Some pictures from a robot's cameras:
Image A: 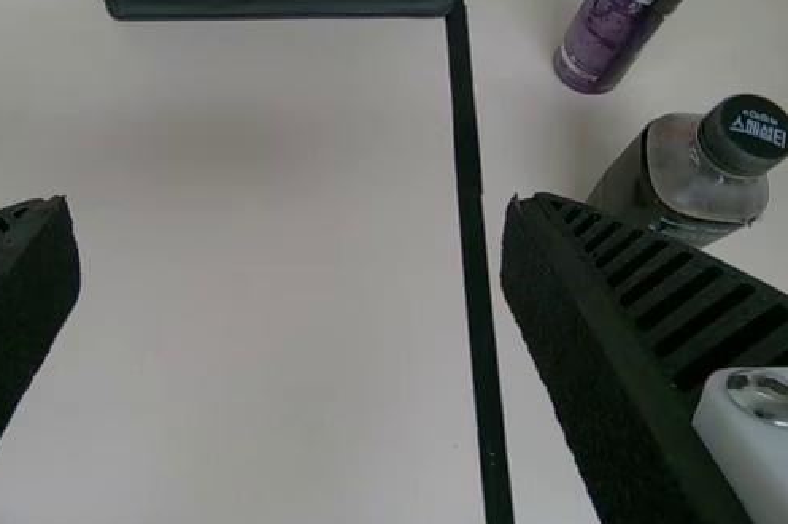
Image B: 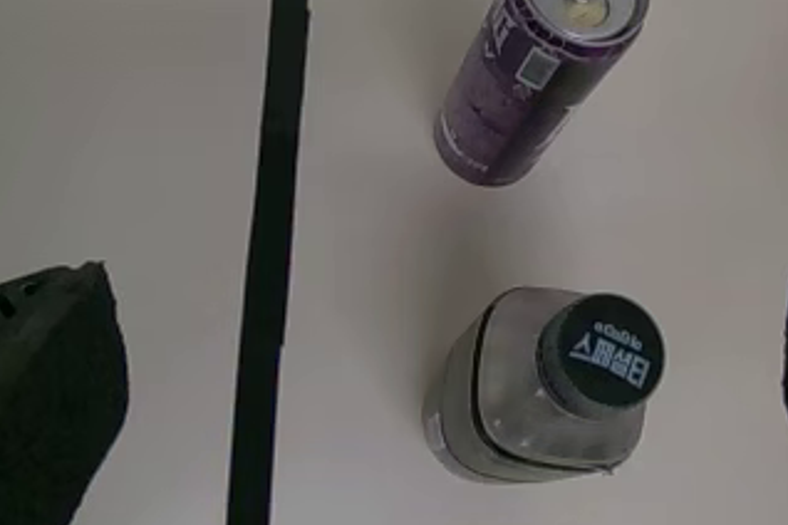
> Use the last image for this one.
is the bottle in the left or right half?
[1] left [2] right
[2] right
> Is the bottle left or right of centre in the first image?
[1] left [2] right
[2] right
